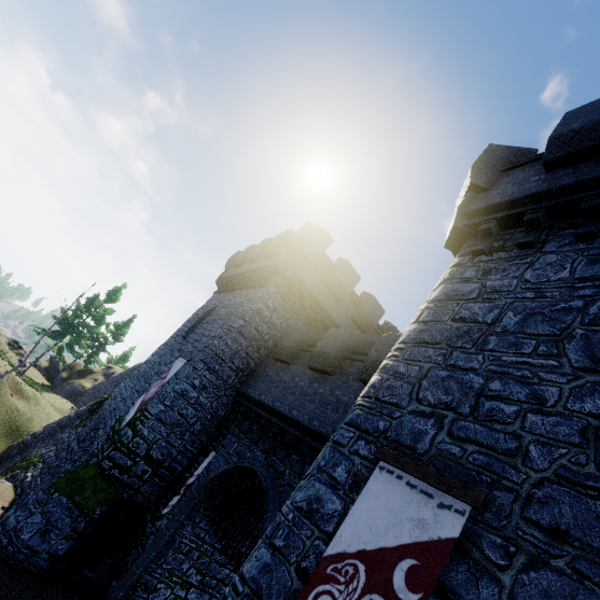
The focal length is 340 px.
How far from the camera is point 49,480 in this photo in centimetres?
1426

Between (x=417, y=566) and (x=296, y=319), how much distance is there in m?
14.2

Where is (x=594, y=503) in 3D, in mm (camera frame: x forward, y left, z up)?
(3219, -2930, -2031)

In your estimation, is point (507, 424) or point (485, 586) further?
point (507, 424)

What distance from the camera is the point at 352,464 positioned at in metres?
5.51

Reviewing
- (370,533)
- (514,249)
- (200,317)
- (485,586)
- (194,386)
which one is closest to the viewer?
(485,586)

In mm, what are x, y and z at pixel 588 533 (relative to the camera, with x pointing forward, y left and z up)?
(3078, -2761, -2238)

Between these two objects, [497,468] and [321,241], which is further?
[321,241]

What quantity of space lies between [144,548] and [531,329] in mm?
14140

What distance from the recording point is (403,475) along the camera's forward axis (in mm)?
4684

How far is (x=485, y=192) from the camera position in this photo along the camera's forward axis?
29.1 ft

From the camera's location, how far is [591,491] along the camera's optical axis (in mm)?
3299

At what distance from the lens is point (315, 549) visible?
15.7 ft

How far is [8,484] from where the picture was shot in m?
15.0

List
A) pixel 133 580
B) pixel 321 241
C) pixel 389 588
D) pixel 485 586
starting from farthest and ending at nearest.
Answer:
pixel 321 241 > pixel 133 580 > pixel 389 588 > pixel 485 586

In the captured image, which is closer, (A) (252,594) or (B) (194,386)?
(A) (252,594)

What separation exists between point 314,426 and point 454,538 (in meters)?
6.97

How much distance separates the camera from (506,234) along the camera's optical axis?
768 cm

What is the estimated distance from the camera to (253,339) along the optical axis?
54.1ft

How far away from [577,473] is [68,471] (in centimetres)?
1690

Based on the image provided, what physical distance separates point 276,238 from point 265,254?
1.14 metres

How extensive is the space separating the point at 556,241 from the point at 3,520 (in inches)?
697

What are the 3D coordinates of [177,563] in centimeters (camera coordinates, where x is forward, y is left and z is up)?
(1204, 438, -946)
